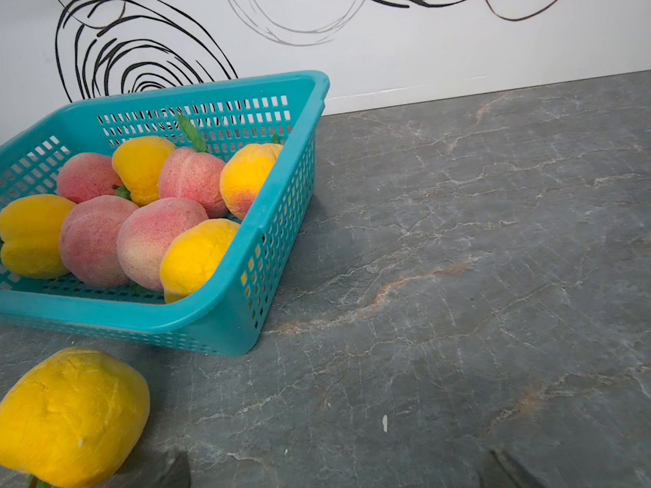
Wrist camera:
The straight-line distance between the gripper tips and the pink-red fuzzy toy peach at 158,222 is 234 millimetres.
The straight-line distance between the gripper tips and the teal basket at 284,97 is 306 millimetres.
The straight-line distance between the gripper tips and the pink peach at 191,170 is 289 millimetres.
